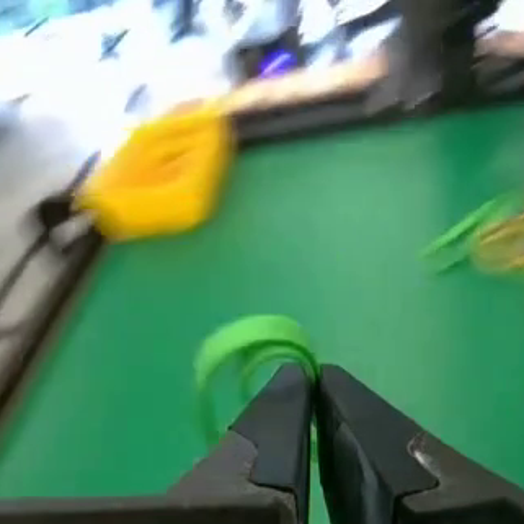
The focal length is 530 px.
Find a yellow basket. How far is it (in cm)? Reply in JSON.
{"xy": [150, 193], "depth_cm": 47.2}
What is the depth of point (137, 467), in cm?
33.7
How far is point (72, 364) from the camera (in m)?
0.42
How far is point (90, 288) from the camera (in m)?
0.49
